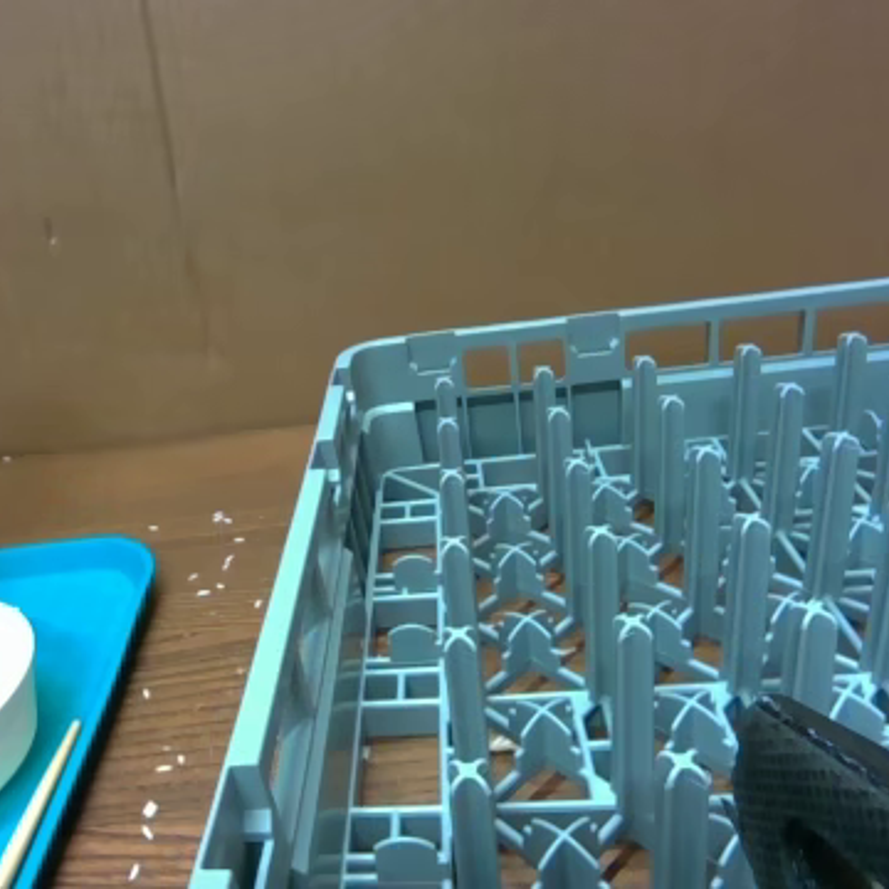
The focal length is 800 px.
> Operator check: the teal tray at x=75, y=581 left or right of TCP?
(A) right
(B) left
B
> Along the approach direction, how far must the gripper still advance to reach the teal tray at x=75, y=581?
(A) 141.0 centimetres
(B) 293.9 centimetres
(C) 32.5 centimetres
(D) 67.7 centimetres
C
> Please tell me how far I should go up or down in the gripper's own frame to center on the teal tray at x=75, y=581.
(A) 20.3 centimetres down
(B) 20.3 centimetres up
A
